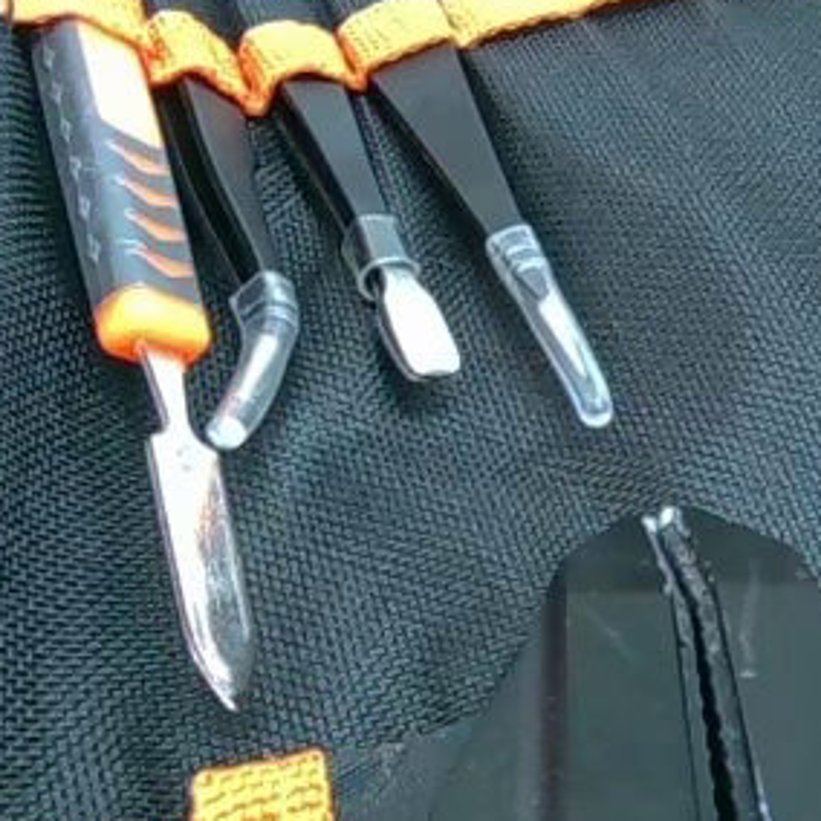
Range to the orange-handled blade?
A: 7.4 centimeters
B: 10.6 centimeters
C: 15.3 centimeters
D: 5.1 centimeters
B
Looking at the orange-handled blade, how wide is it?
1.0 centimeters.
